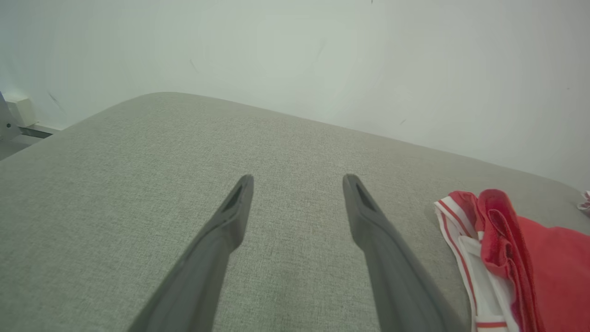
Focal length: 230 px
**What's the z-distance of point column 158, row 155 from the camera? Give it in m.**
0.269

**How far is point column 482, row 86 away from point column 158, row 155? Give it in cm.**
74.2

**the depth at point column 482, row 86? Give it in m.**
0.559

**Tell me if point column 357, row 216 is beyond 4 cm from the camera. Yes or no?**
yes

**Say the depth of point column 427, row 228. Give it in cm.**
25.1

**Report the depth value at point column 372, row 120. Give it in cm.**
63.4

